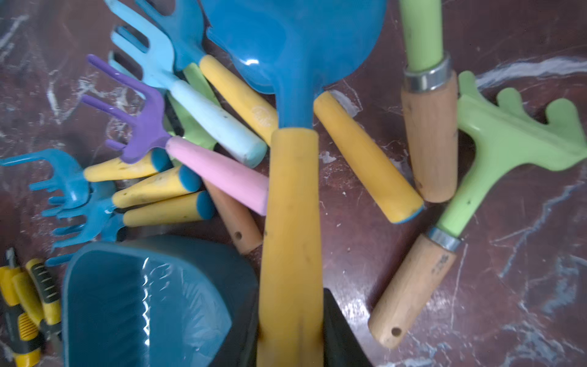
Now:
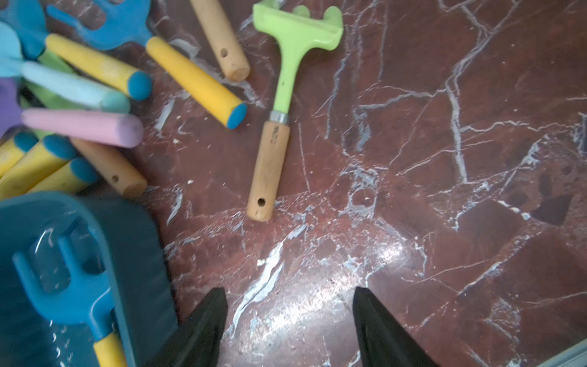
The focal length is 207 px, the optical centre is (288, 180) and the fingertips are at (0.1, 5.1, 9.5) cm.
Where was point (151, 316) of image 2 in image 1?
out of view
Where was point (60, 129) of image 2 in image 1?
[201, 173]
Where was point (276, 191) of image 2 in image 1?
[414, 320]
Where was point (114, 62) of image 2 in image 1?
[269, 111]
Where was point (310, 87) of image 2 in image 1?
[500, 205]
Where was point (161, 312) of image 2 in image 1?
out of view
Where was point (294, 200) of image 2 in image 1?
[427, 328]
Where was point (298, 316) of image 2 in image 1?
out of view
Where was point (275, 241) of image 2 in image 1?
[386, 358]
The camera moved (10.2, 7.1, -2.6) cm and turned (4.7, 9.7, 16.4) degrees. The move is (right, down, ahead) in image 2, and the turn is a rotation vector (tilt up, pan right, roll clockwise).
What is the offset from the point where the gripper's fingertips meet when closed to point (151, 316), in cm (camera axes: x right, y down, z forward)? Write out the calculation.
Same point in image 1: out of view, so can't triangulate
Estimated depth ≈ 16.7 cm
Right of the camera ≈ -11.0 cm
Down from the camera ≈ 10.3 cm
Offset = (right, down, depth) - fingertips = (-11.0, 10.3, 16.7) - (0.1, 5.1, 9.5) = (-11.1, 5.2, 7.2) cm
Between the fingers? no
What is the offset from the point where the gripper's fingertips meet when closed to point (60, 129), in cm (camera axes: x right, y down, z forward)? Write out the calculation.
Same point in image 1: (201, 173)
Lens distortion: small
With the camera's turn undone = (201, 173) rotated by (-4.7, -9.7, -16.4) degrees = (160, 223)
Parallax in x = 160 - 60 = 100 px
Pixels from centre = 160 - 288 = -128 px
Depth = (focal length × move right - pixels from centre × move ahead) / parallax = (207 × 10.2 - (-128) × (-2.6)) / 100 = (2111.4 - 332.8) / 100 = 1778.6 / 100 = 17.8 cm
Right of the camera ≈ -19.7 cm
Down from the camera ≈ -4.1 cm
Offset = (right, down, depth) - fingertips = (-19.7, -4.1, 17.8) - (0.1, 5.1, 9.5) = (-19.8, -9.2, 8.3) cm
Between the fingers? no
